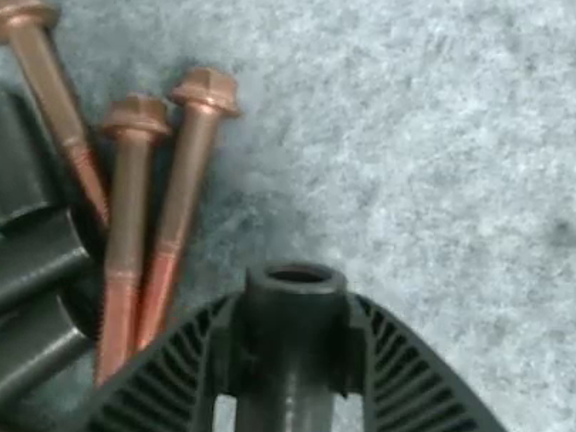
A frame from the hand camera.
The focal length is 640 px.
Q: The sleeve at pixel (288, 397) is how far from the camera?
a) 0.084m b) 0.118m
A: b
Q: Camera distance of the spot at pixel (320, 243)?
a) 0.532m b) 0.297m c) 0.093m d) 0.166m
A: d
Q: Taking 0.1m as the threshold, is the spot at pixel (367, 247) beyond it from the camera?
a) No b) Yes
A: b
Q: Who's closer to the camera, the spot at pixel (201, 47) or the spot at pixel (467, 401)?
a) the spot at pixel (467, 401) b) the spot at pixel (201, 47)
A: a
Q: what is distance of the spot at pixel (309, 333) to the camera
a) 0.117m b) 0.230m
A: a
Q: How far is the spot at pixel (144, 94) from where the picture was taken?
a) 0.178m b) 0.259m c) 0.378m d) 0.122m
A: a
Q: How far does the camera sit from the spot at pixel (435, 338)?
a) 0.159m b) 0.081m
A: a
